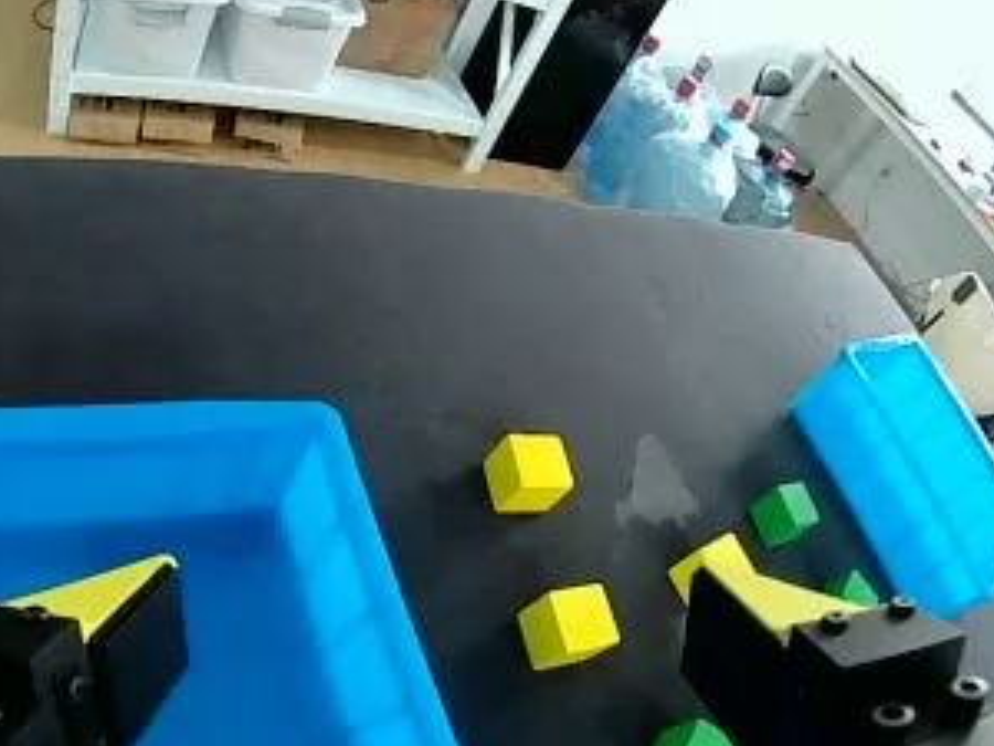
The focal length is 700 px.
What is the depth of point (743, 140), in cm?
180.8
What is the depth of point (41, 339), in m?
0.30
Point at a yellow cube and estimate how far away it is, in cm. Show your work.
Pixel: (528, 465)
Edge pixels: (488, 474), (571, 474)
Apparent size = 571 - 488 = 83 px
Real size ≈ 4.1 cm
Depth = focal length * real size / apparent size = 700 * 4.1 / 83 = 34.6 cm
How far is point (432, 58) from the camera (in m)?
1.75
